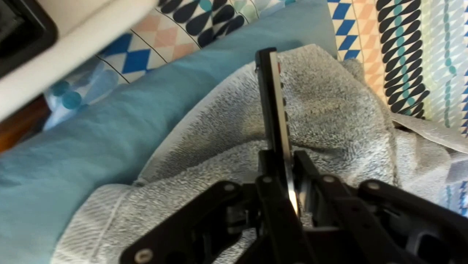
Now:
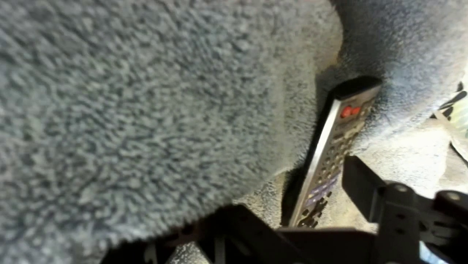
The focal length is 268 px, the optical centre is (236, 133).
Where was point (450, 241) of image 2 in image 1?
on the gripper
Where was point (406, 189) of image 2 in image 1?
on the gripper
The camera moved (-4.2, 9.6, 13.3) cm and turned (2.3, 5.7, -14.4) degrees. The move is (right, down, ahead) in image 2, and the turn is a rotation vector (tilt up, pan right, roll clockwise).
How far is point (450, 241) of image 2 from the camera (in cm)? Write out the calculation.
In image 1: it moves with the camera, so can't triangulate
Depth by eye ≈ 11.3 cm
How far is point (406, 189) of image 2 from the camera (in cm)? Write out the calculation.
In image 1: it moves with the camera, so can't triangulate
Depth by eye ≈ 12.5 cm
